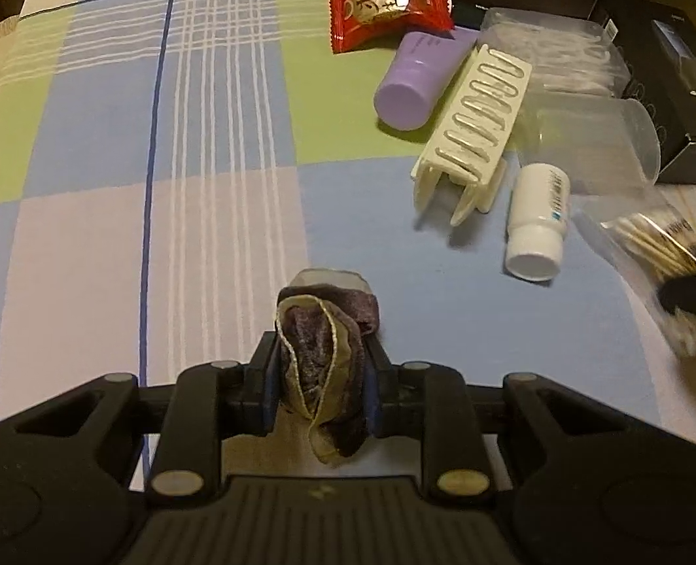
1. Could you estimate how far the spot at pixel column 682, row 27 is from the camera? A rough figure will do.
23 cm.
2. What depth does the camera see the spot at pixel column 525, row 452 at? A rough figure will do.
8 cm.
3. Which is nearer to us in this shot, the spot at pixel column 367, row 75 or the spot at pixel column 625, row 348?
The spot at pixel column 625, row 348.
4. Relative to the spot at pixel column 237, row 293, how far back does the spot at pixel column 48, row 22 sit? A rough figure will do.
6 cm.
